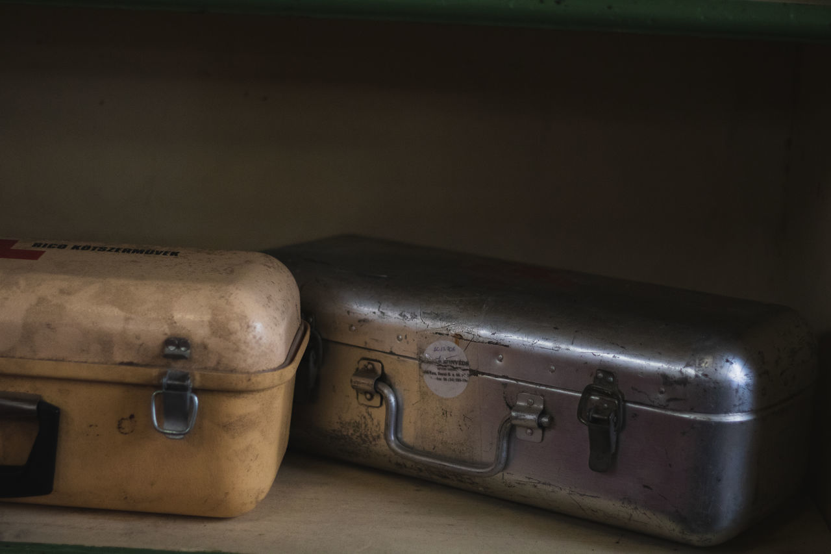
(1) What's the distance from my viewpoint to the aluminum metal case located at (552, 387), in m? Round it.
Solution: 0.86 m.
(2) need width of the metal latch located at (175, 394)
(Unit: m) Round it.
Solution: 0.03 m.
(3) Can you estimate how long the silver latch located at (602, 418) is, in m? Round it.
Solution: 0.07 m.
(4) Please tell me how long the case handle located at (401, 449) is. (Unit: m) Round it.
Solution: 0.13 m.
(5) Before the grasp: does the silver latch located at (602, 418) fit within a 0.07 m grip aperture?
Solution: Yes.
